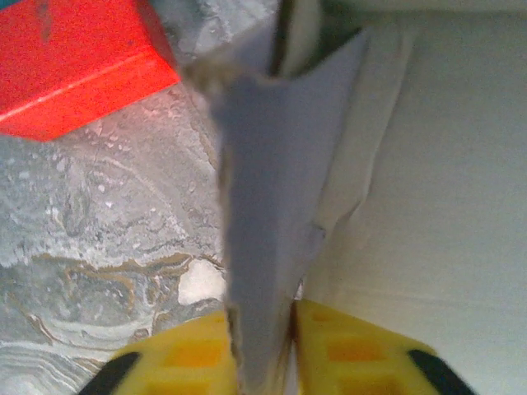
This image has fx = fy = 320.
Prompt: My fingers vs the red block at (x=79, y=59): how far apart, left to right? [inches]
Response: 2.2 inches left, roughly.

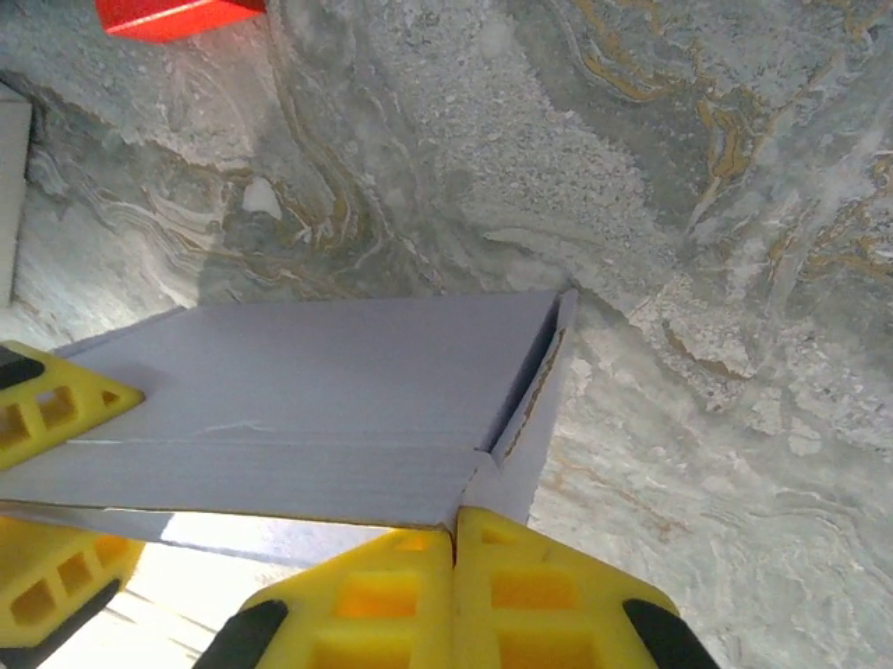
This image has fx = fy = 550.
Prompt: My fingers vs the red block at (x=159, y=27): how far apart, left to right? [inches]
Response: 4.7 inches left, roughly.

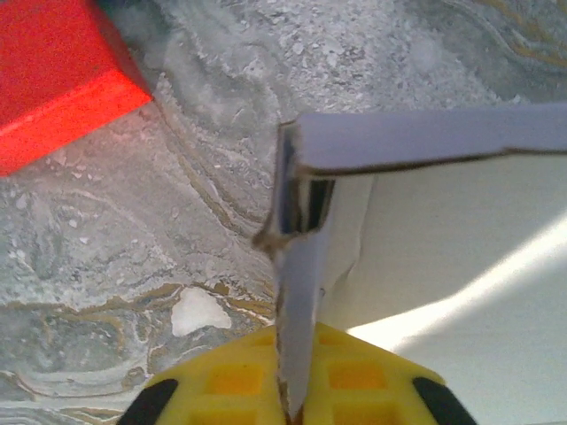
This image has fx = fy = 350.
Prompt: My fingers vs the red block at (x=69, y=75): how far apart, left to right? [inches]
Response: 2.3 inches left, roughly.

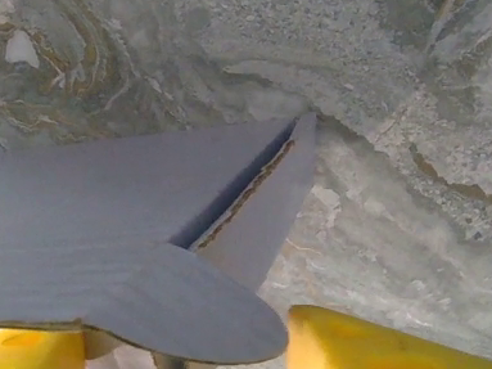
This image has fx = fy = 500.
Prompt: My fingers vs the paper box at (x=141, y=242): how far apart, left to right? [inches]
Response: 0.4 inches left, roughly.

